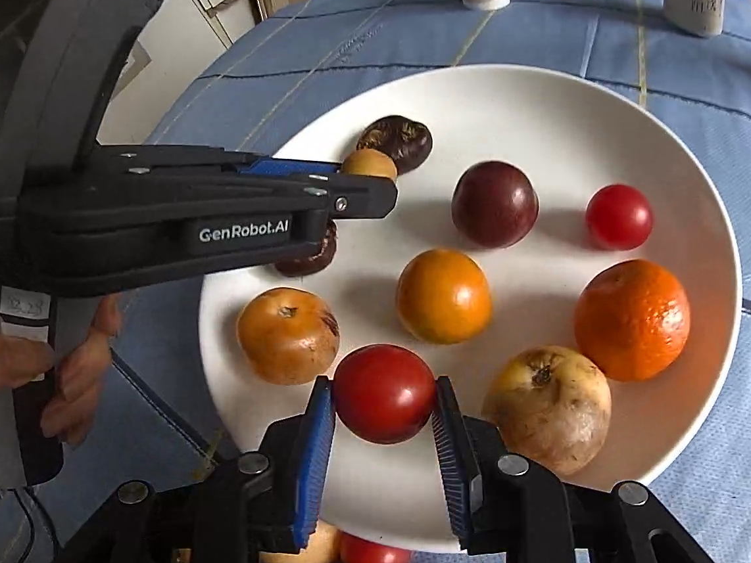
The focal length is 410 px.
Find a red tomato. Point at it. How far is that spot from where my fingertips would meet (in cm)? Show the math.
Where the fingertips would meet: at (388, 397), depth ~ 12.9 cm
Red tomato: at (384, 394), depth ~ 11.2 cm
Ahead = object depth - fingertip depth = 11.2 - 12.9 = -1.7 cm
Right of the fingertips ~ -0.1 cm
Down from the fingertips ~ -0.6 cm
Total distance = sqrt(ahead**2 + right**2 + down**2) = sqrt((-1.7)**2 + (-0.1)**2 + (-0.6)**2) = 1.8 cm
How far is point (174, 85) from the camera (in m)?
1.127
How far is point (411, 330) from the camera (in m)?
0.162
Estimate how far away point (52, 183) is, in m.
0.068
